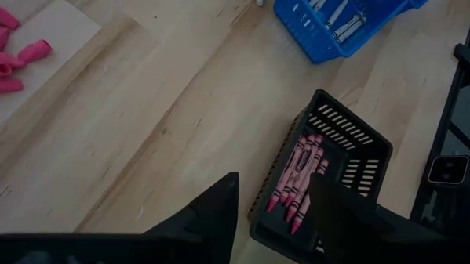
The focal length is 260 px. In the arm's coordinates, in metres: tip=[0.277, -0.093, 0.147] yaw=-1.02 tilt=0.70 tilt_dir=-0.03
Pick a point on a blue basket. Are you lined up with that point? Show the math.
Blue basket: pixel (302, 20)
Spot straight below the gripper: (198, 191)
Error right in the picture ≈ 0.096 m
Error up in the picture ≈ 0.184 m
Picture right, in the arm's axes = (cos(yaw), sin(yaw)) = (cos(-1.02), sin(-1.02)) = (0.523, -0.852)
Picture up, in the arm's axes = (-sin(yaw), cos(yaw)) = (0.852, 0.523)
Move = error right × picture right + error up × picture up = 0.096 × (0.523, -0.852) + 0.184 × (0.852, 0.523) = (0.207, 0.014) m
New position = tip + move = (0.277, -0.093) + (0.207, 0.014) = (0.484, -0.079) m
Distance to move = √(0.207² + 0.014²) = 0.207 m
Lined up (within 0.02 m)? 0.207 ≥ 0.02, so no
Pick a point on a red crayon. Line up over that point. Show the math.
Red crayon: pixel (296, 220)
Spot straight below the gripper: (198, 191)
Error right in the picture ≈ 0.105 m
Error up in the picture ≈ -0.030 m
Picture right, in the arm's axes = (cos(yaw), sin(yaw)) = (cos(-1.02), sin(-1.02)) = (0.523, -0.852)
Picture up, in the arm's axes = (-sin(yaw), cos(yaw)) = (0.852, 0.523)
Move = error right × picture right + error up × picture up = 0.105 × (0.523, -0.852) + (-0.030) × (0.852, 0.523) = (0.029, -0.105) m
New position = tip + move = (0.277, -0.093) + (0.029, -0.105) = (0.306, -0.198) m
Distance to move = √(0.029² + (-0.105)²) = 0.109 m
Lined up before moving (within 0.02 m)? 0.109 ≥ 0.02, so no
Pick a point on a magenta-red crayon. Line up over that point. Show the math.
Magenta-red crayon: pixel (302, 161)
Spot straight below the gripper: (198, 191)
Error right in the picture ≈ 0.112 m
Error up in the picture ≈ 0.033 m
Picture right, in the arm's axes = (cos(yaw), sin(yaw)) = (cos(-1.02), sin(-1.02)) = (0.523, -0.852)
Picture up, in the arm's axes = (-sin(yaw), cos(yaw)) = (0.852, 0.523)
Move = error right × picture right + error up × picture up = 0.112 × (0.523, -0.852) + 0.033 × (0.852, 0.523) = (0.087, -0.078) m
New position = tip + move = (0.277, -0.093) + (0.087, -0.078) = (0.364, -0.171) m
Distance to move = √(0.087² + (-0.078)²) = 0.117 m
Lined up before moving (within 0.02 m)? 0.117 ≥ 0.02, so no
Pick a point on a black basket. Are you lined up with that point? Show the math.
Black basket: pixel (358, 150)
Spot straight below the gripper: (198, 191)
Error right in the picture ≈ 0.181 m
Error up in the picture ≈ 0.048 m
Picture right, in the arm's axes = (cos(yaw), sin(yaw)) = (cos(-1.02), sin(-1.02)) = (0.523, -0.852)
Picture up, in the arm's axes = (-sin(yaw), cos(yaw)) = (0.852, 0.523)
Move = error right × picture right + error up × picture up = 0.181 × (0.523, -0.852) + 0.048 × (0.852, 0.523) = (0.136, -0.129) m
New position = tip + move = (0.277, -0.093) + (0.136, -0.129) = (0.413, -0.222) m
Distance to move = √(0.136² + (-0.129)²) = 0.187 m
Lined up (within 0.02 m)? 0.187 ≥ 0.02, so no
